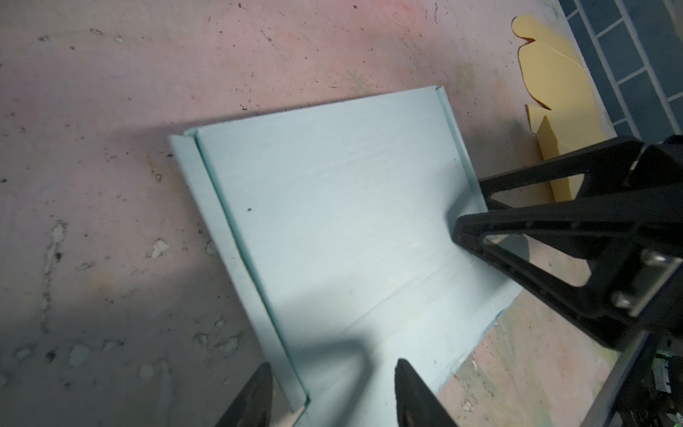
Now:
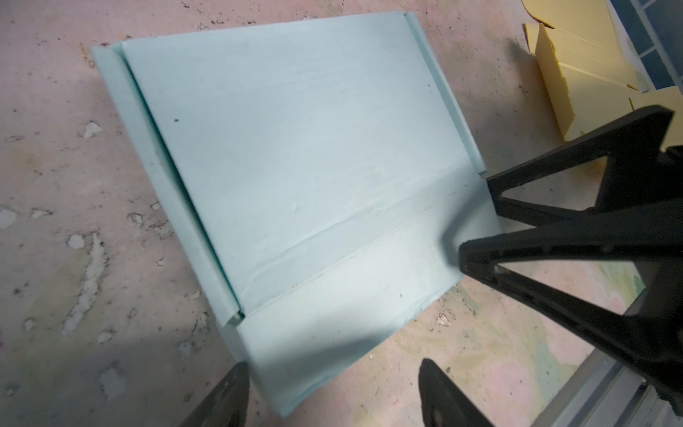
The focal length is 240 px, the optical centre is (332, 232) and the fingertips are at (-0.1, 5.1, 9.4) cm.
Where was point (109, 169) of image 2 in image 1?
[176, 289]
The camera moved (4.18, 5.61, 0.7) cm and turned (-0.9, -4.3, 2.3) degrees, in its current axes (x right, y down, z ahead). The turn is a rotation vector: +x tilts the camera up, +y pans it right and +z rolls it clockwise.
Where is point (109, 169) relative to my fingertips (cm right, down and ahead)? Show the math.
Same point in image 1: (176, 289)
Lens distortion: small
Corrected for the turn = (176, 289) rotated by (0.9, 4.3, -2.3) degrees = (203, 288)
Disparity in y = 288 − 169 = 119 px
Pixels from centre = 288 − 232 = 56 px
Depth = (focal length × move down − pixels from centre × move ahead) / disparity = (240 × 5.61 − 56 × 0.7) / 119 = (1346.4 − 39.2) / 119 = 1307.2 / 119 = 11.0 cm
Right of the camera ≈ -10.2 cm
Down from the camera ≈ -2.7 cm
From the fingertips = (right, down, depth) − fingertips = (-10.2, -2.7, 11.0) − (-0.1, 5.1, 9.4) = (-10.1, -7.8, 1.6) cm
Would closing now pinch that exact spot? no
